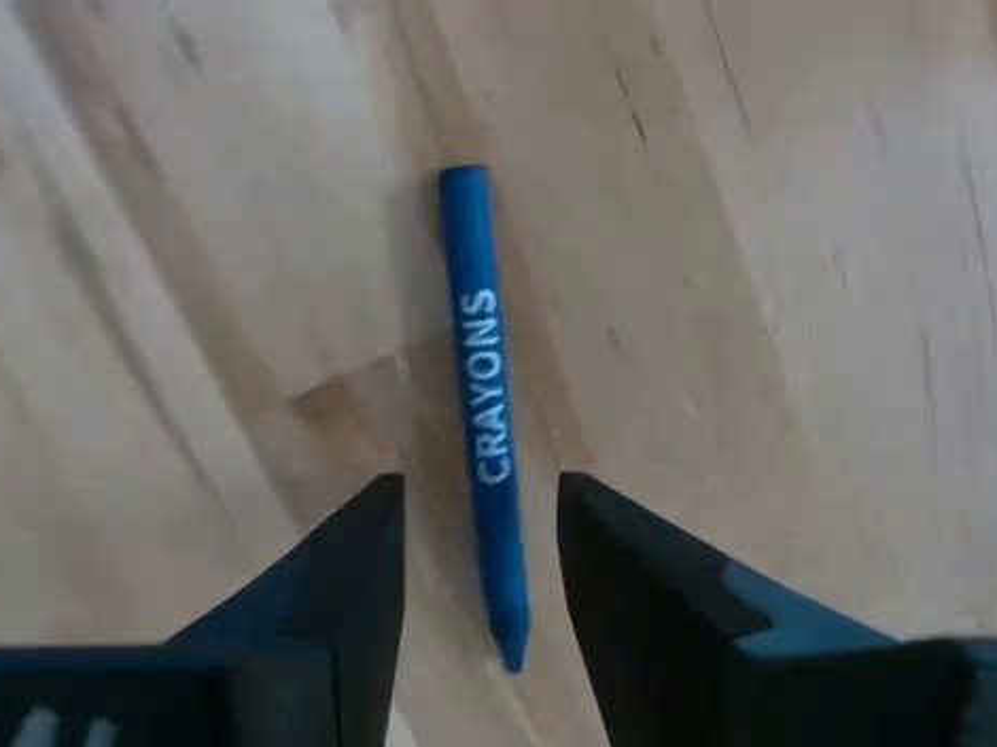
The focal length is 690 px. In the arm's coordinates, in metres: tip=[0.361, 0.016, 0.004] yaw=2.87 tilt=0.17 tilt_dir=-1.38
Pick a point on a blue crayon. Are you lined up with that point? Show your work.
Blue crayon: at (480, 472)
Where the gripper would land: (492, 488)
Offset right in the image ≈ -0.002 m
Offset up in the image ≈ 0.003 m
Image right, in the arm's axes = (cos(yaw), sin(yaw)) = (cos(2.87), sin(2.87)) = (-0.963, 0.268)
Image up, in the arm's axes = (-sin(yaw), cos(yaw)) = (-0.268, -0.963)
Move = offset right × image right + offset up × image up = -0.002 × (-0.963, 0.268) + 0.003 × (-0.268, -0.963) = (0.001, -0.003) m
New position = tip + move = (0.361, 0.016) + (0.001, -0.003) = (0.362, 0.013) m
Length of the move = √(0.001² + (-0.003)²) = 0.003 m
Lined up (within 0.02 m)? 0.003 < 0.02, so yes
